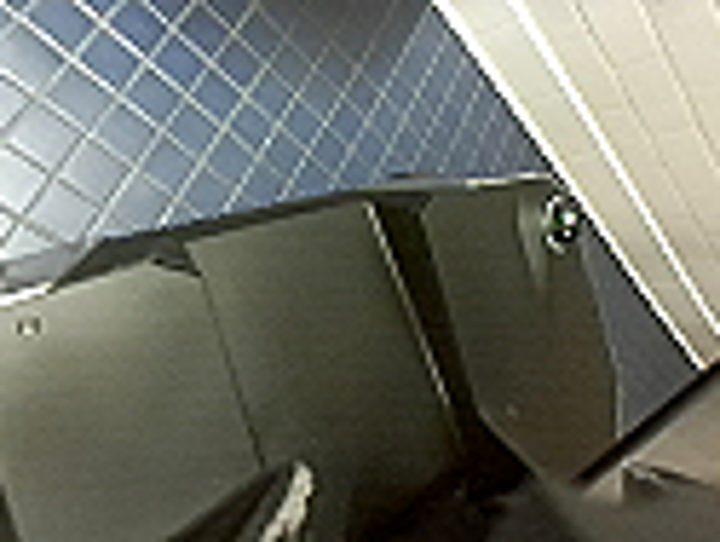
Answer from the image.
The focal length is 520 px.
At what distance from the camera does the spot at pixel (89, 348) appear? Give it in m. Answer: 0.276
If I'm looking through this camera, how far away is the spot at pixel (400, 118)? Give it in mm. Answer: 779
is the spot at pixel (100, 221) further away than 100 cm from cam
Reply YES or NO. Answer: NO
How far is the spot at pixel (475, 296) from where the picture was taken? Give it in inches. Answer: 17.6
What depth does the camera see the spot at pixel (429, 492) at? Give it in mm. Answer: 417
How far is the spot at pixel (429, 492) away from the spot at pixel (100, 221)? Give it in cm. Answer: 40.7
